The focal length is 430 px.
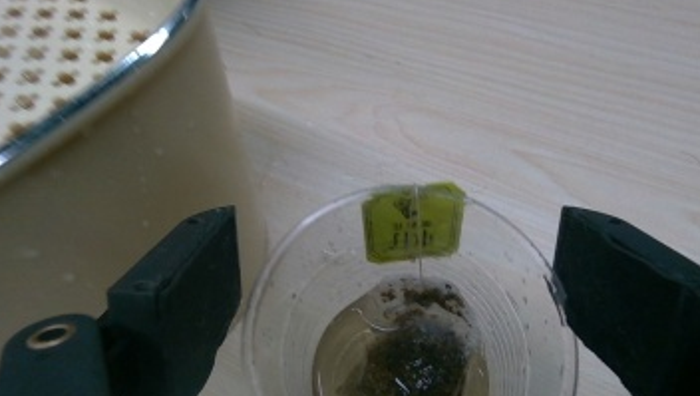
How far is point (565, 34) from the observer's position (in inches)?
11.29

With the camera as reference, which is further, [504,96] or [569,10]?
[569,10]

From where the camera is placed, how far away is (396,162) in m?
0.235

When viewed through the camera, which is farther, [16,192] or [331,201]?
[331,201]

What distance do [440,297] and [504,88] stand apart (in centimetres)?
16.7

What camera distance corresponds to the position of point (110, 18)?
14.8 cm

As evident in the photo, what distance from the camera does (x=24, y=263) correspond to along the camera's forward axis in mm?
97

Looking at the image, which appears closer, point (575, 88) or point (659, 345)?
point (659, 345)

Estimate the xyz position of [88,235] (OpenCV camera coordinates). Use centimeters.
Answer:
(-6.4, 0.9, 10.6)

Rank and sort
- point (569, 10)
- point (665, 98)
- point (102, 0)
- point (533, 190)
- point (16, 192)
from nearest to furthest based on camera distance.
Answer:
point (16, 192)
point (102, 0)
point (533, 190)
point (665, 98)
point (569, 10)

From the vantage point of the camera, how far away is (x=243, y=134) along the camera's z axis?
252mm

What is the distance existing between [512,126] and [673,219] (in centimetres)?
9.1

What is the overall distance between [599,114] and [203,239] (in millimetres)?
245

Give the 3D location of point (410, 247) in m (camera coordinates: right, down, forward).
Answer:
(0.018, 0.015, 0.131)

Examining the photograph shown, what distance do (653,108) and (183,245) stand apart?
274 mm

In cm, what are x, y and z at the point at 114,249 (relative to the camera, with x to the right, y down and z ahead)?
(-6.2, 1.4, 11.5)

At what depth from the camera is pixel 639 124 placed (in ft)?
0.790

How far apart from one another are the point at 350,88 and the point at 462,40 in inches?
3.40

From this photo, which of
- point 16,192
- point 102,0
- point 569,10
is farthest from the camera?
point 569,10

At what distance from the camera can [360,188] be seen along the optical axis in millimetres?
227

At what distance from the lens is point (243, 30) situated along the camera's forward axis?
30.9cm

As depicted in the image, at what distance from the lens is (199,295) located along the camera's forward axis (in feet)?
0.250

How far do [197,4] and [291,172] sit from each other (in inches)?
5.17
